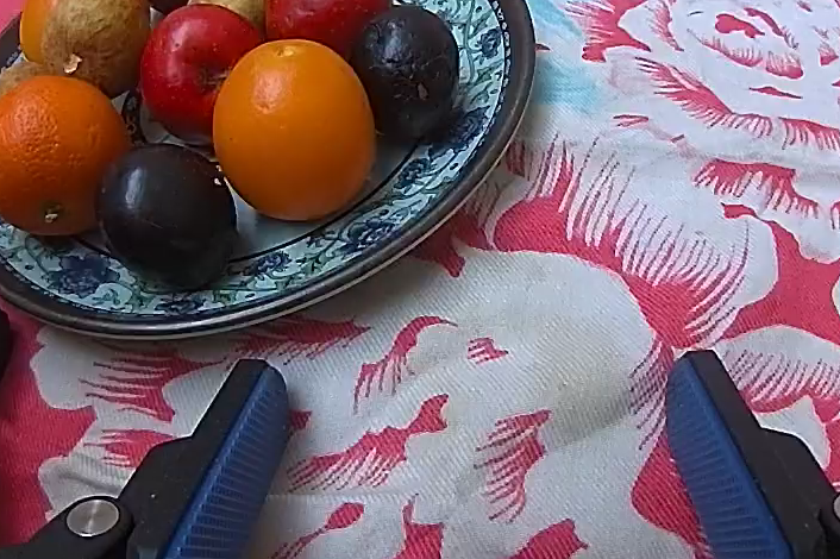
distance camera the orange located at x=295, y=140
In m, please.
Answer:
0.127 m or so.
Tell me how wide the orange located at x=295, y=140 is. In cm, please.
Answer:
Something like 3.0 cm.
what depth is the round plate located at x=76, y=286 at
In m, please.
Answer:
The round plate located at x=76, y=286 sits about 0.131 m away.
